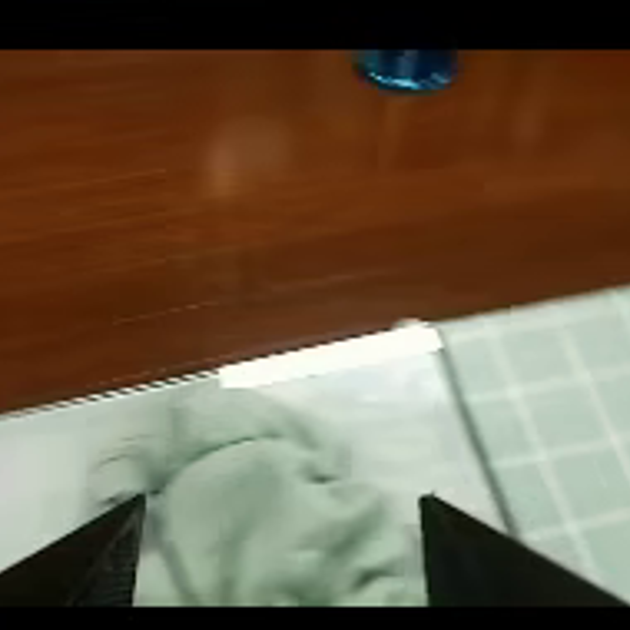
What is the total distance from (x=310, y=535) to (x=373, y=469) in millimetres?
74

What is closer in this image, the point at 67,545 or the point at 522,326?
the point at 67,545

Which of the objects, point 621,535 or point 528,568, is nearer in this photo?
point 528,568

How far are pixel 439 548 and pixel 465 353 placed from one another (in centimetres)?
38.0

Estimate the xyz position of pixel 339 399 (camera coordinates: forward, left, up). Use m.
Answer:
(0.515, -0.017, -0.058)

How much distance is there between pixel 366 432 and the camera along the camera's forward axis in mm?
501

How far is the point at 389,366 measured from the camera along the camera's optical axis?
0.54 m

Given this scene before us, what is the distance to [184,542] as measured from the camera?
0.43m

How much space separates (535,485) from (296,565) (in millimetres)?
168

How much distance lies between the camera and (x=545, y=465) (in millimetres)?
496

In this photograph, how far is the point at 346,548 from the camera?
431 millimetres

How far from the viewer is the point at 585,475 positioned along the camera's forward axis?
0.49 metres

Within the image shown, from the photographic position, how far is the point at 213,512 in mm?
440

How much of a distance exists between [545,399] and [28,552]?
35.0 cm

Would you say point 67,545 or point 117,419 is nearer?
point 67,545

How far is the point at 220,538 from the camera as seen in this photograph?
0.43 metres

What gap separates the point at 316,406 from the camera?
51.0 centimetres

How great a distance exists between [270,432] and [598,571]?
214 millimetres

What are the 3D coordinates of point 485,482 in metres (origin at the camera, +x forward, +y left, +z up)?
(0.485, -0.109, -0.107)

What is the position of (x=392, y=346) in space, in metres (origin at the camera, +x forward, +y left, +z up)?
(0.547, -0.056, -0.023)

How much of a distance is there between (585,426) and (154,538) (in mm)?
293
